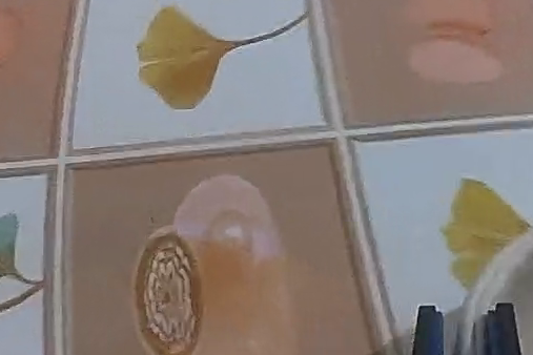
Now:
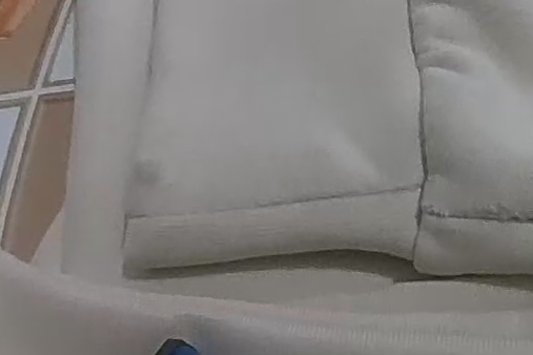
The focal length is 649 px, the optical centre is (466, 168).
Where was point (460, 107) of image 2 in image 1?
out of view
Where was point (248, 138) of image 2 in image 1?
out of view
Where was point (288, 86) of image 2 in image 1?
out of view
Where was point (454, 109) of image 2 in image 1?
out of view
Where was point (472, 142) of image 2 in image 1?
out of view
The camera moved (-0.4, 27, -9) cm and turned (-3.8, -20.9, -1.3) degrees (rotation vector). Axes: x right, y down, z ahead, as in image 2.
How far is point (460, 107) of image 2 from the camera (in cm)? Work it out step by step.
Same point in image 1: out of view, so can't triangulate
Depth ≈ 13.0 cm
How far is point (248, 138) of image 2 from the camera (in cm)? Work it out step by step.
Same point in image 1: out of view, so can't triangulate
Depth ≈ 13.1 cm
